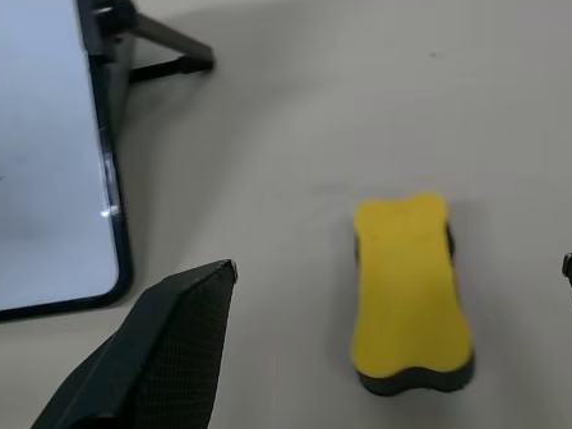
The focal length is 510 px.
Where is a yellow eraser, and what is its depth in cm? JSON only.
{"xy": [411, 340], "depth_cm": 16.0}
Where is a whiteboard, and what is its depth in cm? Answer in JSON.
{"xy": [17, 203], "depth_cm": 20.6}
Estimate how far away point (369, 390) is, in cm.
16.8
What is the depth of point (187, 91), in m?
0.288
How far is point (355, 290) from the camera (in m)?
0.196
